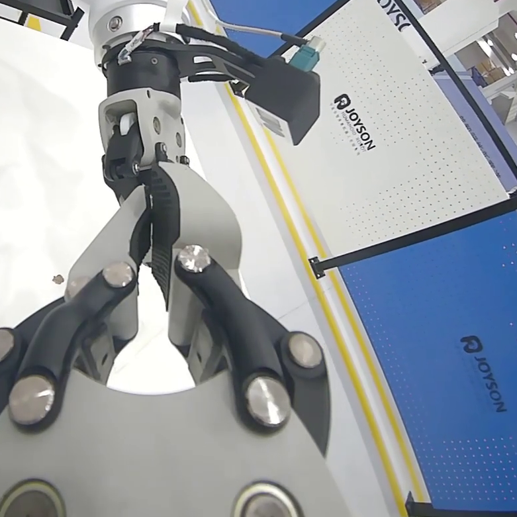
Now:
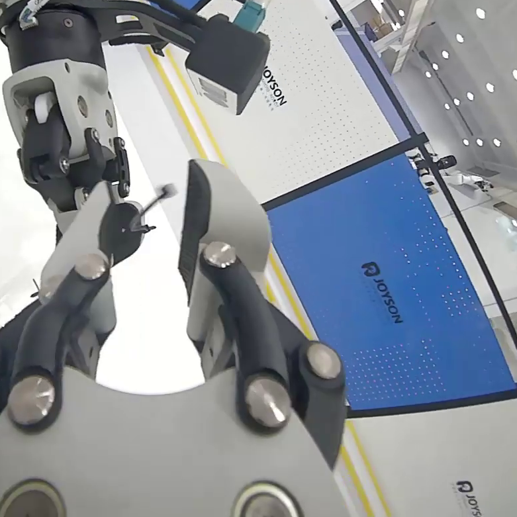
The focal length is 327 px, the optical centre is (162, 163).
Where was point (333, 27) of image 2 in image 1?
[431, 71]
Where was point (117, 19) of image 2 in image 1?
[195, 60]
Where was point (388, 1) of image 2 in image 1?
[499, 44]
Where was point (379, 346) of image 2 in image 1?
[476, 441]
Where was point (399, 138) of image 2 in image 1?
[509, 193]
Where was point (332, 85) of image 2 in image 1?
[428, 131]
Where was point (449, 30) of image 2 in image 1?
out of view
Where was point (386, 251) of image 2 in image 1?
[493, 328]
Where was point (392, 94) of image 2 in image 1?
[501, 145]
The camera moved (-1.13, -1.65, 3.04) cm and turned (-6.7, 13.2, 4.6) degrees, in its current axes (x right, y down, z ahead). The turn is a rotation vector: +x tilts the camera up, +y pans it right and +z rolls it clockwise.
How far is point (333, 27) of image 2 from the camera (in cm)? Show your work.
Match in image 1: (431, 71)
Lens distortion: too large to triangulate
Depth ≈ 140.0 cm
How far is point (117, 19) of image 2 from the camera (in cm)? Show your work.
Match in image 1: (195, 60)
Lens distortion: small
Corrected for the turn = (195, 60) rotated by (6.7, -13.2, -4.6) degrees = (109, 16)
Parallax in x = 109 − 117 = -8 px, too small to triangulate
Depth ≈ 19.6 cm
